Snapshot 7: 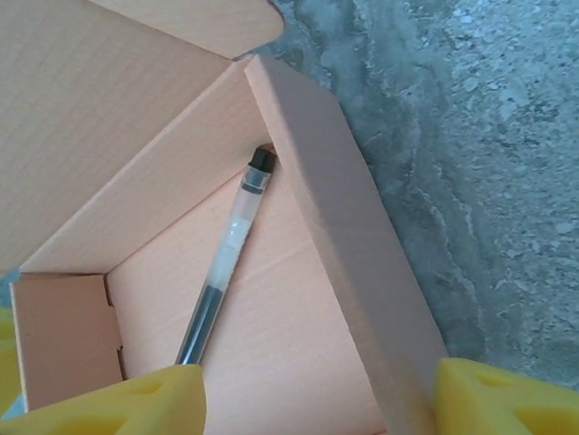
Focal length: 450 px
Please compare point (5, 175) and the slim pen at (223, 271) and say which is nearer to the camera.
Point (5, 175).
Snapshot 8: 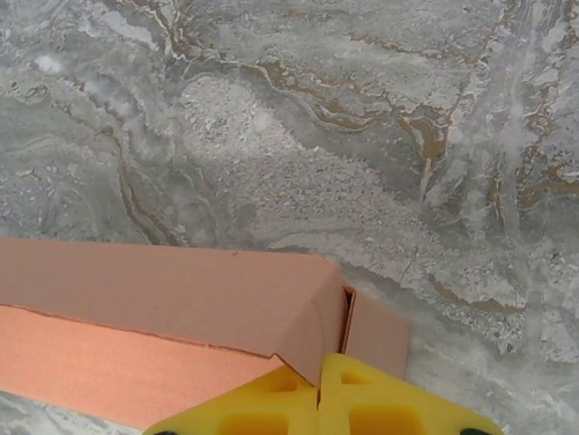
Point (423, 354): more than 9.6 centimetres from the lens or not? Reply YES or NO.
YES.
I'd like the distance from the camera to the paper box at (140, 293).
11.8 centimetres.
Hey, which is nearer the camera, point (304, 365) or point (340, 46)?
Point (304, 365).
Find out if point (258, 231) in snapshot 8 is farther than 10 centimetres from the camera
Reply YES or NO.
YES.
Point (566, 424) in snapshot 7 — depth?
6.9 centimetres.
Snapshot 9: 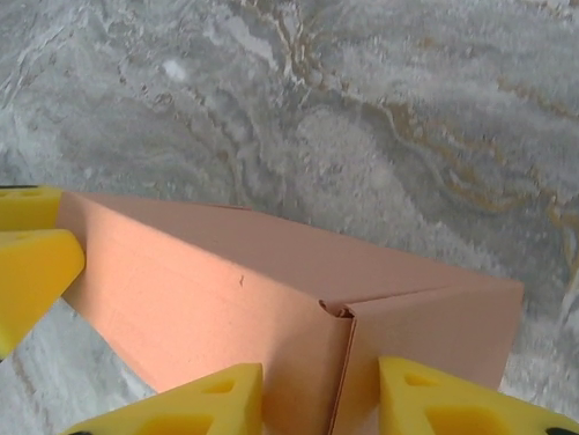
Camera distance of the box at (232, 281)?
10.6 centimetres.
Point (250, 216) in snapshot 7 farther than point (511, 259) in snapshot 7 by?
5.0 centimetres.
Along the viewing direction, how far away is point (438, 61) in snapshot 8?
22.8 centimetres.
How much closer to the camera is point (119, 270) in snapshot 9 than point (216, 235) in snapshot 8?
9.9 centimetres.
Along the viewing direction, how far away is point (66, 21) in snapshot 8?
35.9 centimetres.
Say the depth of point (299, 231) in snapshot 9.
19.8 centimetres.
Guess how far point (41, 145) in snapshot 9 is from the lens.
44.0 centimetres.
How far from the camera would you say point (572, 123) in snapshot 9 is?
18.1 centimetres.
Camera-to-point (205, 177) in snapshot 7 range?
16.7 centimetres.
